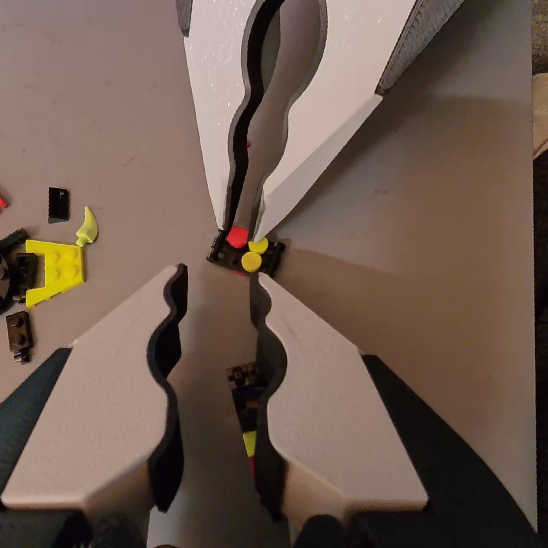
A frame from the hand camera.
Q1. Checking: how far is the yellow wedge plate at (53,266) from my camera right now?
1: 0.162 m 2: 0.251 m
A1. 1

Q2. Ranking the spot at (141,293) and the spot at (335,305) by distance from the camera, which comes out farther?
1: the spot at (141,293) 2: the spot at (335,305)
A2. 2

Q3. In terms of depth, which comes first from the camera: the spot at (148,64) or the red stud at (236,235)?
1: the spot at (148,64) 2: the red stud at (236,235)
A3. 2

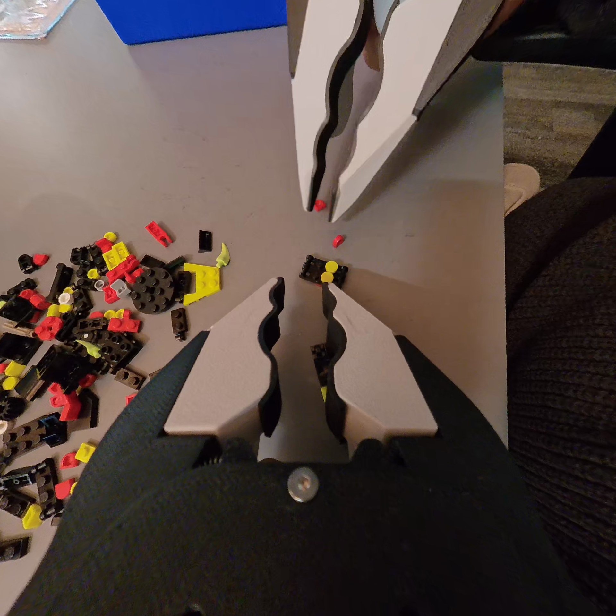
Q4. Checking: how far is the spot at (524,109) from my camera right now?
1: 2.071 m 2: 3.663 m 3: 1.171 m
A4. 3

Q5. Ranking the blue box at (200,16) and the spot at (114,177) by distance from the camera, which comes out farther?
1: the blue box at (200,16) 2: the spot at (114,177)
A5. 1

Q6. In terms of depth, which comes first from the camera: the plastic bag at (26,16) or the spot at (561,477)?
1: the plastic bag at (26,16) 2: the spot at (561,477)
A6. 2

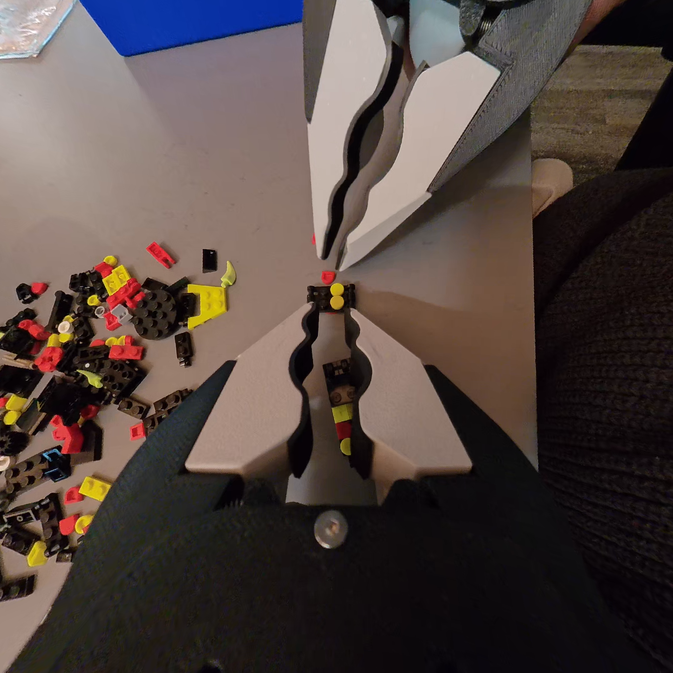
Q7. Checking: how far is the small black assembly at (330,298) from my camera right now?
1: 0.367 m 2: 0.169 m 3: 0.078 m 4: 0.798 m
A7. 2

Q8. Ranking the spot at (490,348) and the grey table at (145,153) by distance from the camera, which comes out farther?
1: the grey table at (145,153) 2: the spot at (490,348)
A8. 1

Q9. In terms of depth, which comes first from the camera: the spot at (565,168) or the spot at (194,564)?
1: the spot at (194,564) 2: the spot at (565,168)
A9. 1

